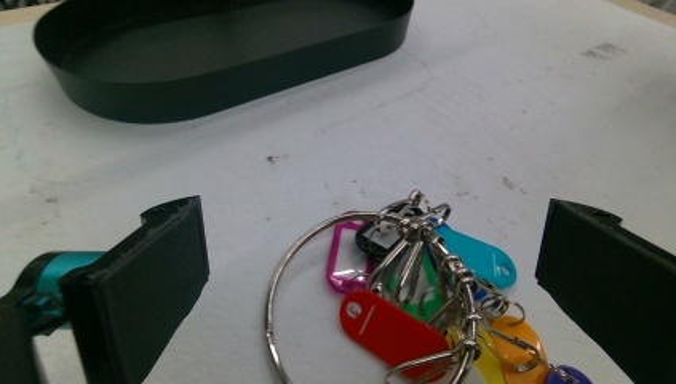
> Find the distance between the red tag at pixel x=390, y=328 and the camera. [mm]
Roughly 139 millimeters
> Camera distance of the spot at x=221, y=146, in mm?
Roughly 212 millimeters
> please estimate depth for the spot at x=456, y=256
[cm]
Roughly 14.3 centimeters
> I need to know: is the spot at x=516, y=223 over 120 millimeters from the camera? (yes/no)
Yes
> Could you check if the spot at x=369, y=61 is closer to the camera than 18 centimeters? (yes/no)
No
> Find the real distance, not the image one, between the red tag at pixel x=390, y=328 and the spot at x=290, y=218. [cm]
Roughly 7.6 centimeters
